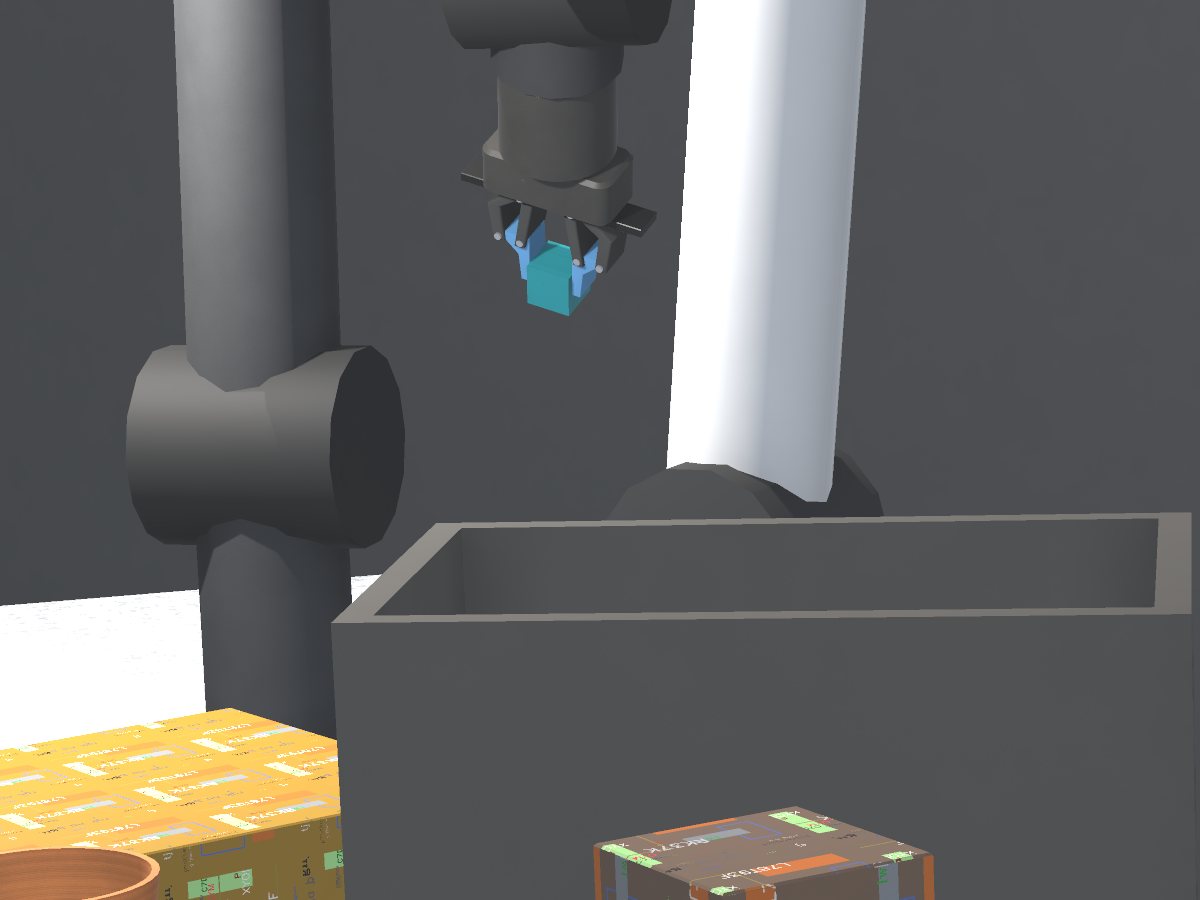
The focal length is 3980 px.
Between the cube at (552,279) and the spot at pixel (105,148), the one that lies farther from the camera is the spot at pixel (105,148).
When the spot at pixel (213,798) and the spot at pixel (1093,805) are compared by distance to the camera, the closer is the spot at pixel (1093,805).
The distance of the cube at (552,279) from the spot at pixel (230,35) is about 0.5m.
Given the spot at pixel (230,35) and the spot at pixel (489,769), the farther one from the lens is the spot at pixel (230,35).
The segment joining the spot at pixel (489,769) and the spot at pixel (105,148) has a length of 4.0m.
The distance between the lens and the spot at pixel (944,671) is 1.4m.
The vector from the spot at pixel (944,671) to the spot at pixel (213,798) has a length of 0.4m.
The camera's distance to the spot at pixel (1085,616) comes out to 1.4m.
